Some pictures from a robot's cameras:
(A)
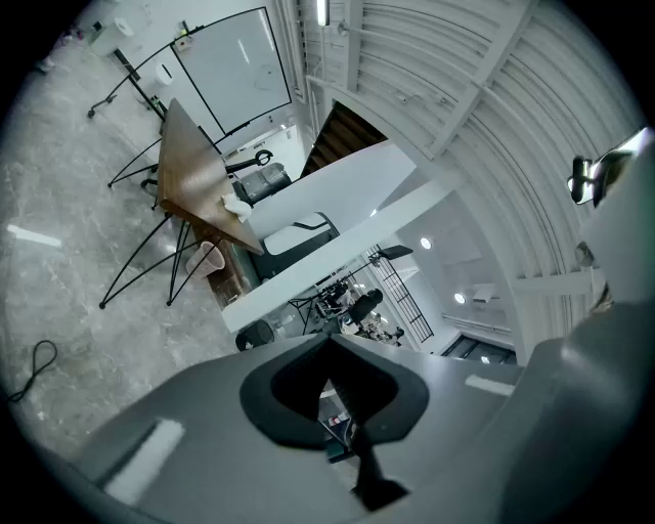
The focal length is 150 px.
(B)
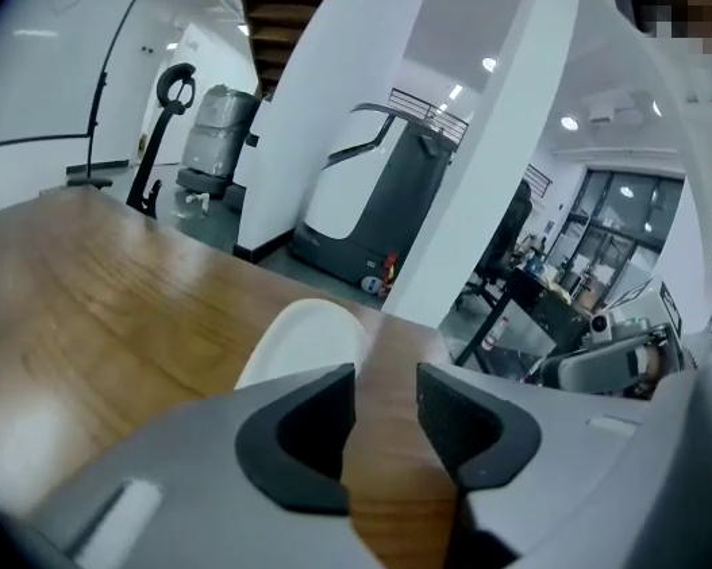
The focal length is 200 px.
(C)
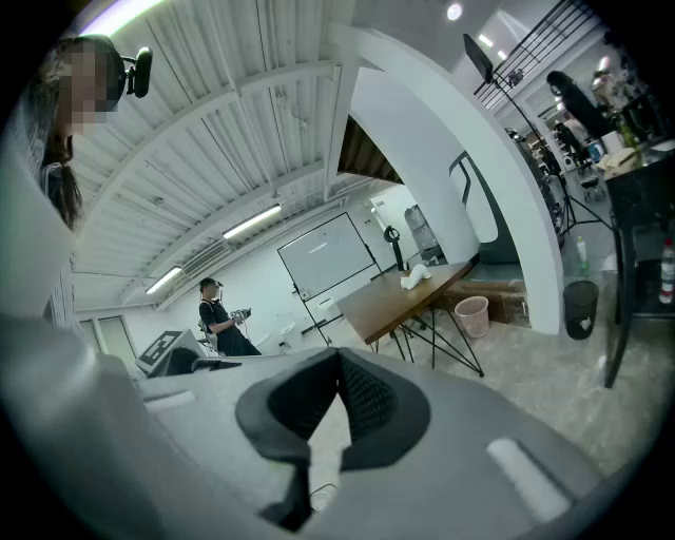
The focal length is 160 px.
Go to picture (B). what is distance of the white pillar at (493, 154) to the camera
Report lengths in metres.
0.51
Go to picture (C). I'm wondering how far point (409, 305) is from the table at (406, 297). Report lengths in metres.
0.10
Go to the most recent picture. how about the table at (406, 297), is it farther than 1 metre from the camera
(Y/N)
N
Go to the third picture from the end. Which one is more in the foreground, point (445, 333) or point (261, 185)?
point (261, 185)
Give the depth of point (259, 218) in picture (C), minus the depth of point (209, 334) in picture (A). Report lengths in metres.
1.76
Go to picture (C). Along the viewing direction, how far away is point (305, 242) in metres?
2.33
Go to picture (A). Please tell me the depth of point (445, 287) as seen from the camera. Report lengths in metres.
6.73
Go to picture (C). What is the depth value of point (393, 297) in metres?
0.78
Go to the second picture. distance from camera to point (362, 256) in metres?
1.19
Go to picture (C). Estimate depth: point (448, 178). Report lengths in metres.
1.40
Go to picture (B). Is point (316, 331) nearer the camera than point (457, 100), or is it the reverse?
point (316, 331)
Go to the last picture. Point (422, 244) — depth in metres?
2.87
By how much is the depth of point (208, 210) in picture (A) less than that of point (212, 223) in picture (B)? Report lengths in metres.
0.93
